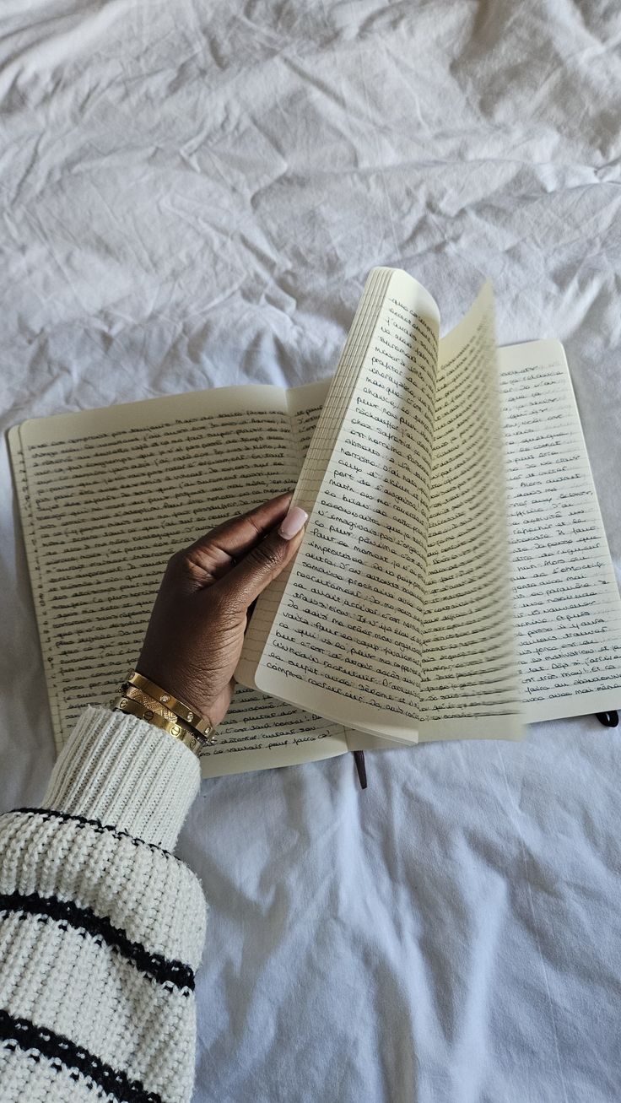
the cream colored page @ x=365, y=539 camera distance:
65 cm
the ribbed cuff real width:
7 cm
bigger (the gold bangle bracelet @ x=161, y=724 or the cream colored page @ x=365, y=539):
the cream colored page
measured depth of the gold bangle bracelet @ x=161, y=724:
64 cm
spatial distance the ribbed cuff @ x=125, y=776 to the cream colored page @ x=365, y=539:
17 cm
